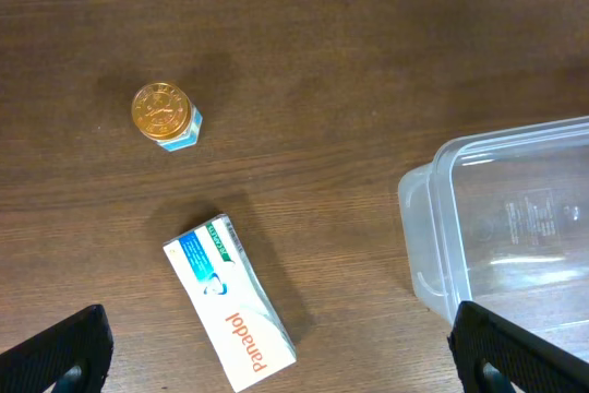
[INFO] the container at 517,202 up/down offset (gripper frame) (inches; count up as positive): -2.5
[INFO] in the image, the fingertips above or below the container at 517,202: below
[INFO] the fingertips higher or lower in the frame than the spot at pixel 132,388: higher
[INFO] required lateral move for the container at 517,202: right
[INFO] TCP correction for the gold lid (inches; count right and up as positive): [-3.3, 0.8]
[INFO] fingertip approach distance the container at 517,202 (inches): 7.7
